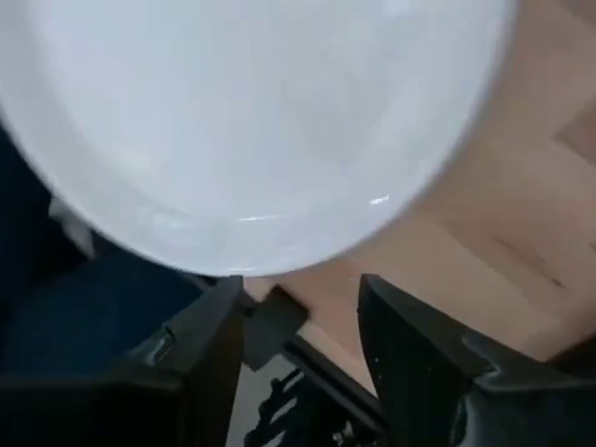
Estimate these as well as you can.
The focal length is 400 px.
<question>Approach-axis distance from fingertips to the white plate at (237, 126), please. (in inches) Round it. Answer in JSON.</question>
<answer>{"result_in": 4}</answer>
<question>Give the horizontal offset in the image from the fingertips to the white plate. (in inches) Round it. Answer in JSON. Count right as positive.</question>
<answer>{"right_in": -1}</answer>
